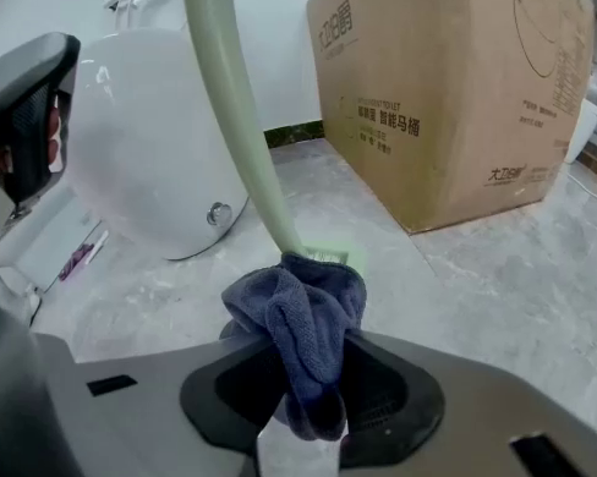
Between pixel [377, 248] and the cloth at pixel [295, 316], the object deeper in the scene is pixel [377, 248].
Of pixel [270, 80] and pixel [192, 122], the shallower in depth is pixel [192, 122].
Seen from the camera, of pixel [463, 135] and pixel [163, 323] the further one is pixel [163, 323].
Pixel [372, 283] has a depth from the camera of 27 centimetres.
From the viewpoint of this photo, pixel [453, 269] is 25 centimetres away.
